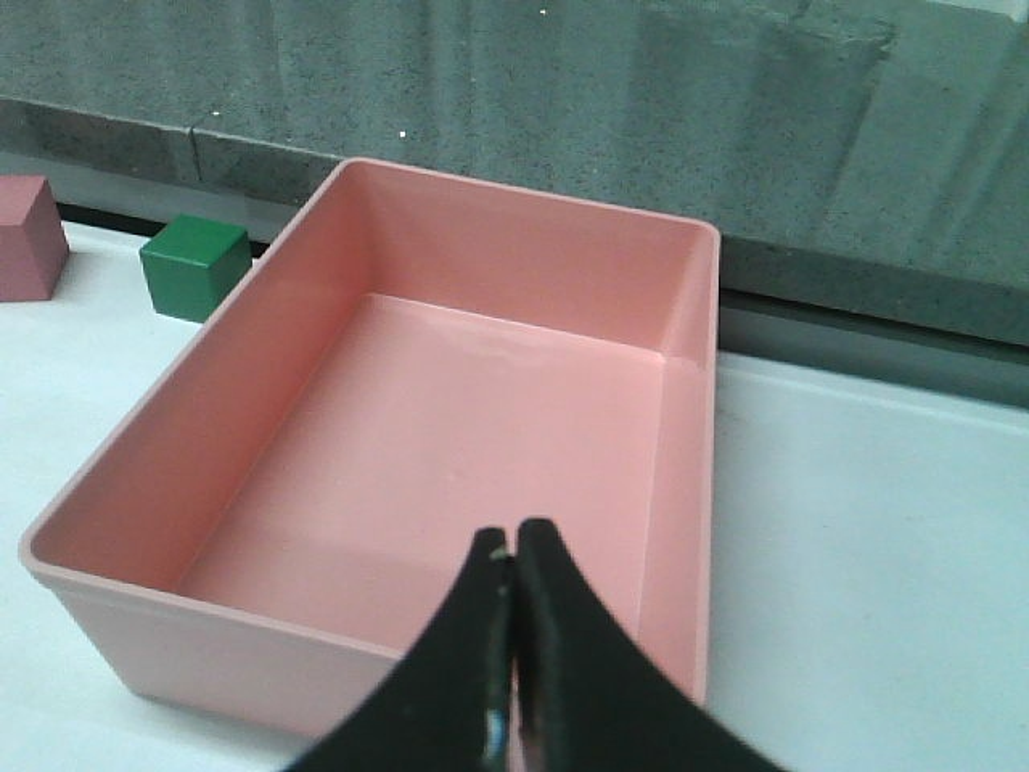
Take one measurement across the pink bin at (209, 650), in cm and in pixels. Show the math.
True span ≈ 24.6 cm
Opposite edges: (104, 443), (712, 459)
Span in the image = √((712 − 104)² + (459 − 443)²) = 608 px
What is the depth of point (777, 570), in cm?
40.5
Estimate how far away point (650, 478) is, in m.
0.441
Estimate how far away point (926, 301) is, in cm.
47.8
